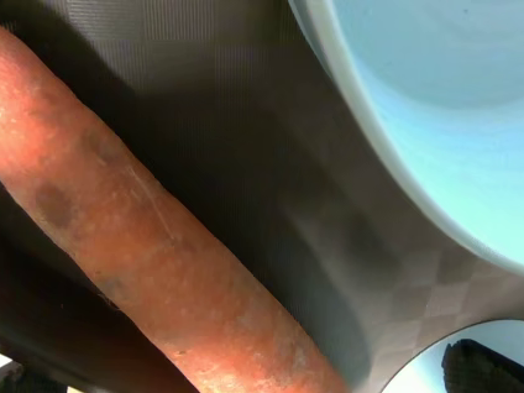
1. Measured horizontally, which side edge of the photo is a longer distance from the carrot: right or left?
right
2. Would the pale blue bowl at (493, 87) have to move leftward in the picture to reach its centre?
yes
